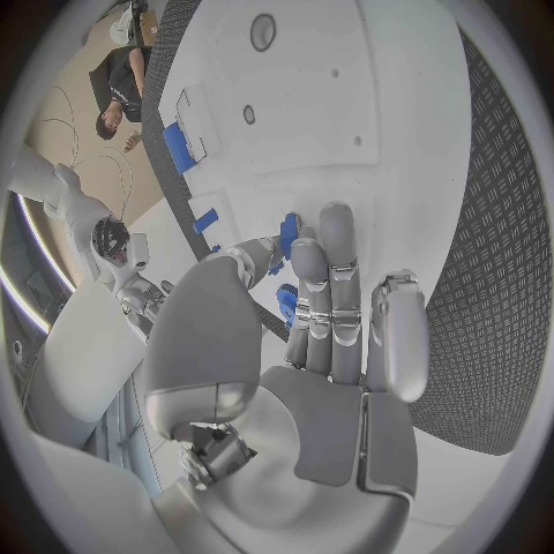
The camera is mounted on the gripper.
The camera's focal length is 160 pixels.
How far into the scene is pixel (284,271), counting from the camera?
18.3 cm

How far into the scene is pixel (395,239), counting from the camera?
7.8 cm

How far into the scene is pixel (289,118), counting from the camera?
7.5 cm

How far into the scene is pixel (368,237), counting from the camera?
9.0 cm

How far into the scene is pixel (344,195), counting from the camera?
8.6 cm

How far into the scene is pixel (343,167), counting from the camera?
7.6 cm

